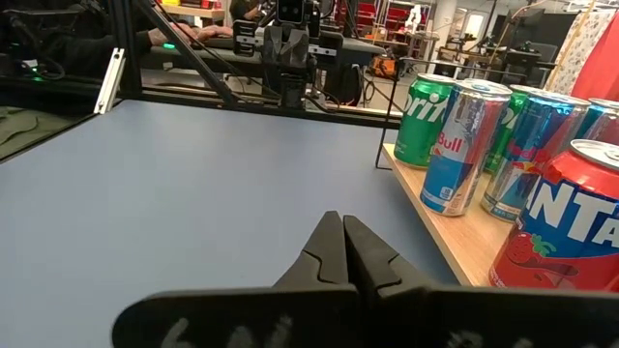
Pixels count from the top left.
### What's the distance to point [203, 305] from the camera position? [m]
~0.035 m

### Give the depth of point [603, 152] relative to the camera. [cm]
~19.0 cm

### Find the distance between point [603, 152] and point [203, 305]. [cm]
~24.6 cm

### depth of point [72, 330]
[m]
~0.192 m

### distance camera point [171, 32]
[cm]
~54.9 cm

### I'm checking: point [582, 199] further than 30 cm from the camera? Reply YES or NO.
NO

